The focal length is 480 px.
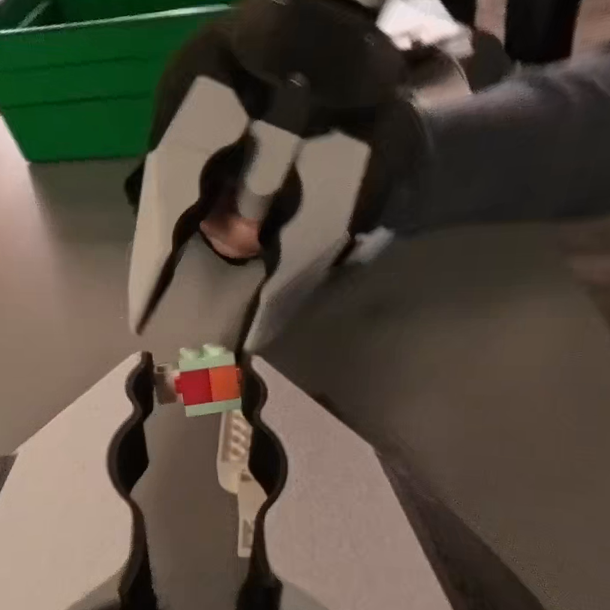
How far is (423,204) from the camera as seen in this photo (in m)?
0.335

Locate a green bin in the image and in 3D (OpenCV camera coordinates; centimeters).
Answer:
[77,82], at (-18.2, -17.0, 39.6)

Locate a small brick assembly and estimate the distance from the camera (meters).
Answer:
(208, 385), 0.133 meters

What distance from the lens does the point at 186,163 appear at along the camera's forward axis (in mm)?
181

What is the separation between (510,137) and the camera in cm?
33.7

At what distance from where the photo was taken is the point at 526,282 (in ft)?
1.017

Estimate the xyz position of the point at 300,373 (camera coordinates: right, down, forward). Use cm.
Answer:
(-0.4, 3.8, 25.2)

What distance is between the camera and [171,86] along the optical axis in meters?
0.195

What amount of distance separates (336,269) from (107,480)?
254mm

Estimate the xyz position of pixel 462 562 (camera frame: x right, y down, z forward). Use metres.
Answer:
(0.024, 0.040, 0.074)

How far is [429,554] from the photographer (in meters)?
0.074

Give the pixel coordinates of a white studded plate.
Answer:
(236,457)

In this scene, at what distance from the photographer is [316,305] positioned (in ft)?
0.965

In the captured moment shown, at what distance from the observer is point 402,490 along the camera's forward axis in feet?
0.287
